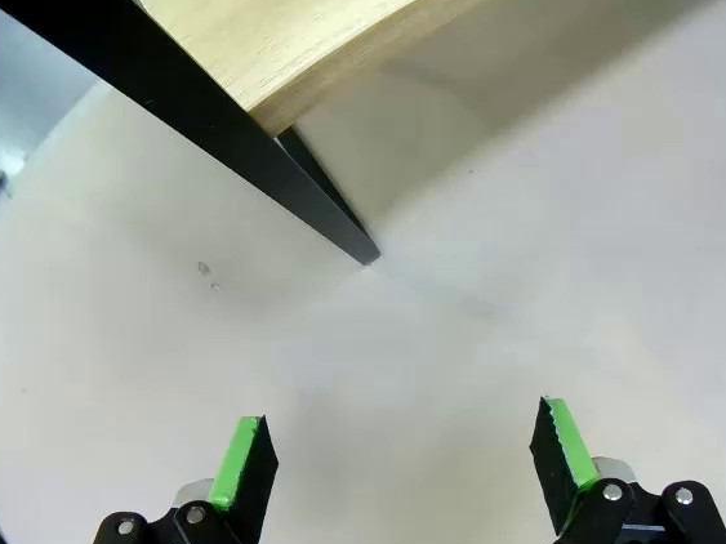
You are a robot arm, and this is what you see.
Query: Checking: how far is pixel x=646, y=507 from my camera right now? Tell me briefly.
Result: The depth is 3.1 inches.
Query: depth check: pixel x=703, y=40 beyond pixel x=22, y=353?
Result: No.
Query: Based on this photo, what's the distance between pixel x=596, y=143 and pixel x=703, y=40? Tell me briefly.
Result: About 5.1 inches, straight-line.
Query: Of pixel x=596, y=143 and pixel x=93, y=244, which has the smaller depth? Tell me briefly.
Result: Pixel x=596, y=143 sits closer.
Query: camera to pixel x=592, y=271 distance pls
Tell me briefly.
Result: The camera is 8.7 inches from pixel x=592, y=271.
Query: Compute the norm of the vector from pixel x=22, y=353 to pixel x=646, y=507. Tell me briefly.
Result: roughly 14.5 inches
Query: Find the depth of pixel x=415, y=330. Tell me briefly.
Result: I'd estimate 9.2 inches.
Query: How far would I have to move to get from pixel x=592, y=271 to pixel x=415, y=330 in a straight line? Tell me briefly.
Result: Best guess: 3.8 inches.
